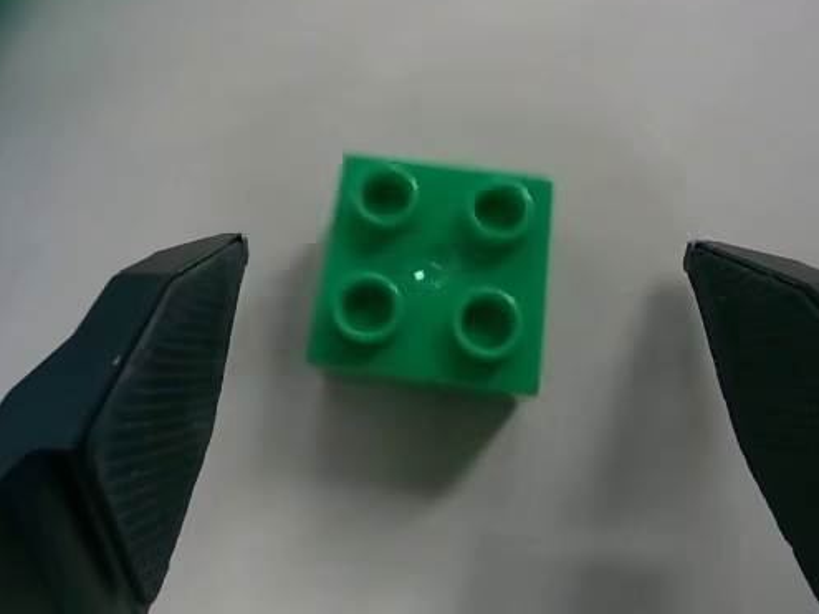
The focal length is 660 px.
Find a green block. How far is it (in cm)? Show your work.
Position in the image: (434, 275)
Opposite edges: (326, 262), (544, 288)
Apparent size = √((544 − 326)² + (288 − 262)²) = 220 px
True size ≈ 3.2 cm
Distance = focal length × true size ÷ apparent size = 660 × 3.2 ÷ 220 = 9.6 cm
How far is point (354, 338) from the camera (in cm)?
9.0
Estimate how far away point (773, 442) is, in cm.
7.7
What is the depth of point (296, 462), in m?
0.104
